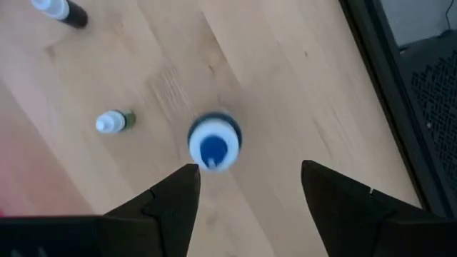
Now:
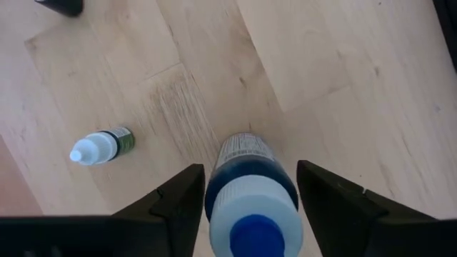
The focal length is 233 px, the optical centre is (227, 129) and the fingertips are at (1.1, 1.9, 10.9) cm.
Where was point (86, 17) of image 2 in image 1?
[90, 27]
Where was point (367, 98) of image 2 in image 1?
[300, 73]
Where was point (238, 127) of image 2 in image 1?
[210, 102]
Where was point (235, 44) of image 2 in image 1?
[203, 42]
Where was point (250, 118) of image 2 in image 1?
[219, 94]
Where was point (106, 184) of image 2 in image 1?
[116, 151]
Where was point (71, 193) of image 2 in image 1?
[88, 160]
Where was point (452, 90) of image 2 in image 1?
[356, 63]
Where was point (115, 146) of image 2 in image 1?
[123, 121]
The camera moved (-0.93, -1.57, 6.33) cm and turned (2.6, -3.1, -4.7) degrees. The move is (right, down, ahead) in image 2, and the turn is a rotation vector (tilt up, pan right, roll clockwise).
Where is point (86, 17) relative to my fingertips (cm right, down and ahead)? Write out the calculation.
Same point in image 1: (90, 27)
Lens distortion: small
With the camera's turn undone = (90, 27) rotated by (-2.6, 3.1, 4.7) degrees = (117, 32)
Parallax in x = 117 - 86 = 31 px
Pixels from centre = 117 - 227 = -110 px
Depth = (focal length * move right - pixels from centre * move ahead) / parallax = (233 * (-0.93) - (-110) * 6.33) / 31 = (-216.69 - (-696.3)) / 31 = 479.61 / 31 = 15.5 cm
Right of the camera ~ -9.6 cm
Down from the camera ~ -7.5 cm
From the fingertips = (right, down, depth) - fingertips = (-9.6, -7.5, 15.5) - (1.1, 1.9, 10.9) = (-10.7, -9.4, 4.6) cm
Is that point where the fingertips would close? no
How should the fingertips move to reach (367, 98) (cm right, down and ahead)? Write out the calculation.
Same point in image 1: (300, 73)
Lens distortion: small
With the camera's turn undone = (300, 73) rotated by (-2.6, 3.1, 4.7) degrees = (317, 90)
Parallax in x = 317 - 367 = -50 px
Pixels from centre = 317 - 227 = 90 px
Depth = (focal length * move right - pixels from centre * move ahead) / parallax = (233 * (-0.93) - 90 * 6.33) / (-50) = (-216.69 - 569.7) / (-50) = -786.39 / (-50) = 15.7 cm
Right of the camera = (x - centre x) * depth / focal length = (367 - 227) * 15.7 / 233 = 9.4 cm
Down from the camera = (y - centre y) * depth / focal length = (98 - 129) * 15.7 / 233 = -2.1 cm
From the fingertips = (right, down, depth) - fingertips = (9.4, -2.1, 15.7) - (1.1, 1.9, 10.9) = (8.3, -4.0, 4.8) cm
Is that point where the fingertips would close? no
